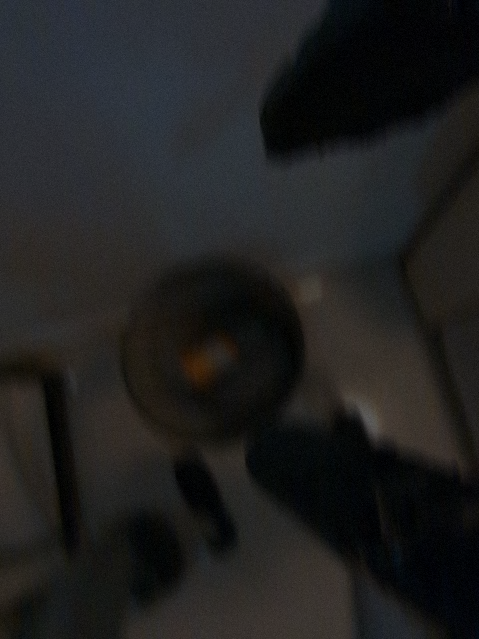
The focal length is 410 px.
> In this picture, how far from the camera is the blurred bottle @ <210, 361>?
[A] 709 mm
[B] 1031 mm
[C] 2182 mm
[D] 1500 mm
[A] 709 mm
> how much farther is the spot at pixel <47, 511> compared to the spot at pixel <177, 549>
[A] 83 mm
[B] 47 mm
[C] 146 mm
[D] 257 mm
[D] 257 mm
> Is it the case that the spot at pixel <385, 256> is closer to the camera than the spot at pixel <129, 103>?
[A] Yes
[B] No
[B] No
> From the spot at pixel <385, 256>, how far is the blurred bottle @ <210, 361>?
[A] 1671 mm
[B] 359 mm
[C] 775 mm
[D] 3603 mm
[B] 359 mm
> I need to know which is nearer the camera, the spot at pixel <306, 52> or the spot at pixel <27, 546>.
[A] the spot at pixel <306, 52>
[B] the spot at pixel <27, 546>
[A] the spot at pixel <306, 52>
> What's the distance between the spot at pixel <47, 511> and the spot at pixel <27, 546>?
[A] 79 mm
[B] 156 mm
[A] 79 mm
